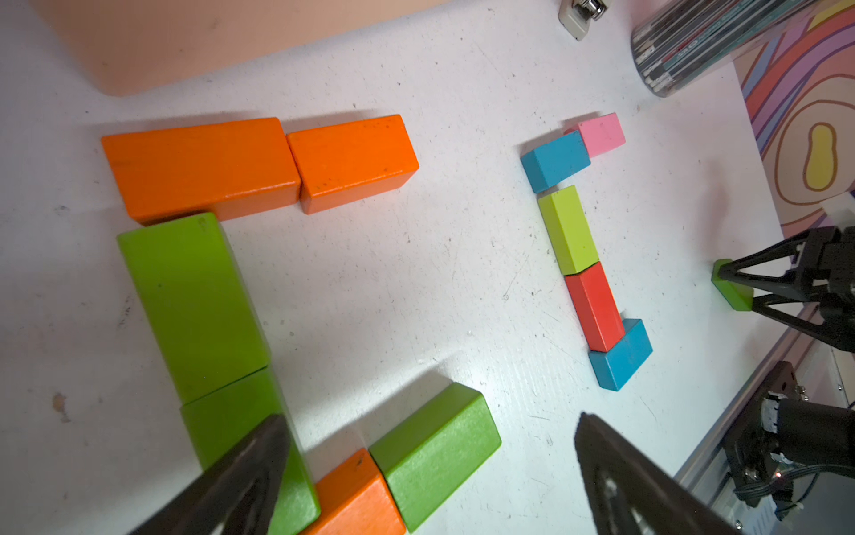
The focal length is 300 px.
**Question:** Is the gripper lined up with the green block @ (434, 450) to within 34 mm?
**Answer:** nope

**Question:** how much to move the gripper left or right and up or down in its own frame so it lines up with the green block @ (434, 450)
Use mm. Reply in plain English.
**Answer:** The alignment correction needed for the green block @ (434, 450) in the end effector's frame is 3 mm to the right and 49 mm down.

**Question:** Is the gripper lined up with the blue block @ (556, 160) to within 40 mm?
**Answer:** nope

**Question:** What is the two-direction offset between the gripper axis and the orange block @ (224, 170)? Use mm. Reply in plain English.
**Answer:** In the end effector's frame, pointing the fingers straight at the orange block @ (224, 170) calls for a shift of 80 mm to the left and 66 mm up.

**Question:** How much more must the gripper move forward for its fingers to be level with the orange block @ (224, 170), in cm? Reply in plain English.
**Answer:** Counting only the direction the gripper points, the orange block @ (224, 170) is ahead of the jaw tips by 5.7 cm.

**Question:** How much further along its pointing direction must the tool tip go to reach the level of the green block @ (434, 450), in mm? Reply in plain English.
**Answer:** Moving straight along its axis, the tool tip reaches the level of the green block @ (434, 450) after 26 mm.

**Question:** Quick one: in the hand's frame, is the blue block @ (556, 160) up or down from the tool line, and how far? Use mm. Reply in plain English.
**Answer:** The gripper's vertical error to the blue block @ (556, 160), expressed in its own frame, is 50 mm up.

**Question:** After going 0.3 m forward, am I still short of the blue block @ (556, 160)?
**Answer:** nope

